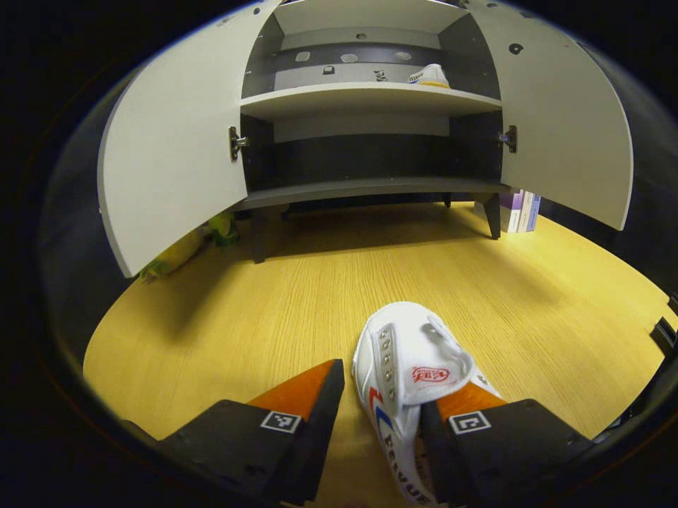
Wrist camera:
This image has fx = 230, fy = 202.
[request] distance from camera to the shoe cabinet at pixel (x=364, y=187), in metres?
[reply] approx. 0.322 m
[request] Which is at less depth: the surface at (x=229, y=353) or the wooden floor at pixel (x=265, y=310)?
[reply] the surface at (x=229, y=353)
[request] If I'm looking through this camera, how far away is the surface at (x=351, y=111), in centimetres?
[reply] approx. 44.9 cm
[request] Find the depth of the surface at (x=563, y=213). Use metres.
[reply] approx. 0.547 m
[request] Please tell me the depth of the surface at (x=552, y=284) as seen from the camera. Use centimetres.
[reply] approx. 22.8 cm
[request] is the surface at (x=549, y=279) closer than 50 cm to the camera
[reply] yes
